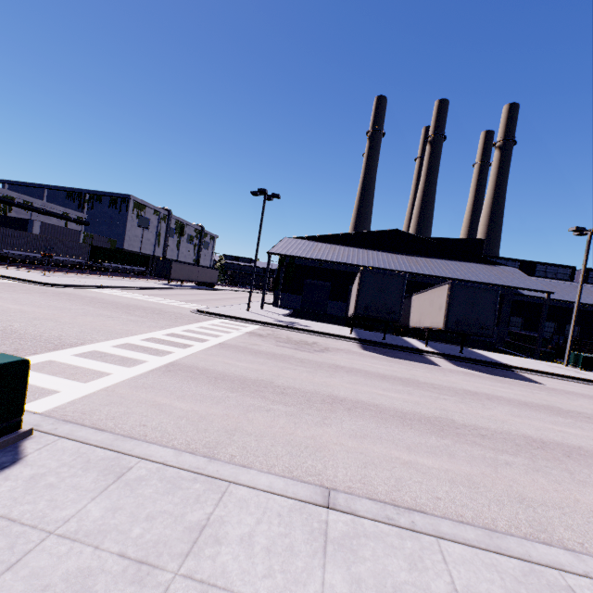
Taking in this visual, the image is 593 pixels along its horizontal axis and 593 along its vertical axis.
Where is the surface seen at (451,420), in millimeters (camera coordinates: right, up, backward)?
(4138, -3298, -7906)

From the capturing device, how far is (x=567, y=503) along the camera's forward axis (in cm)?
493

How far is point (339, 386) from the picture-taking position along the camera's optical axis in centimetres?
925

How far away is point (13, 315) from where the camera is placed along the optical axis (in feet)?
38.8

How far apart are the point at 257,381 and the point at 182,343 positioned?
456 cm

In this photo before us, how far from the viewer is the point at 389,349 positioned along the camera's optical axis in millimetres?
17969

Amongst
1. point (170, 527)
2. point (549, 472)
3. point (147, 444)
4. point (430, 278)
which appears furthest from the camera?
point (430, 278)

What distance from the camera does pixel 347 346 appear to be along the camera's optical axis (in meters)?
17.0

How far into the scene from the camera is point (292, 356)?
1234 cm

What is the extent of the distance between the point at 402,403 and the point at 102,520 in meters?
7.62

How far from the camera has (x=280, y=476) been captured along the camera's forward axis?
4355 mm

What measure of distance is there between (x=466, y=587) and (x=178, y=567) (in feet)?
8.88

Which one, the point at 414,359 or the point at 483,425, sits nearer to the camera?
the point at 483,425

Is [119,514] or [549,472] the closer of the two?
[119,514]

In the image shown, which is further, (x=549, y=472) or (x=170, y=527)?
(x=549, y=472)

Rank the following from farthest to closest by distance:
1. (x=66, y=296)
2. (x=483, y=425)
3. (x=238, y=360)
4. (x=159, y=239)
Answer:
(x=159, y=239)
(x=66, y=296)
(x=238, y=360)
(x=483, y=425)

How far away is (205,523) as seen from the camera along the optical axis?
10.2 ft

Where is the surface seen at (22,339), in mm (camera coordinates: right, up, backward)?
(-8318, -1309, -9008)

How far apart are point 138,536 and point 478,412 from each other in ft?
30.4

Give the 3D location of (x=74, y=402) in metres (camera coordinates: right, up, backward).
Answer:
(-4.28, -2.04, -5.71)

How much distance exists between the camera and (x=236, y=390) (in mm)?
7621

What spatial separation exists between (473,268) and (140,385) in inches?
1197

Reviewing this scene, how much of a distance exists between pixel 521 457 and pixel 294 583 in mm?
6192
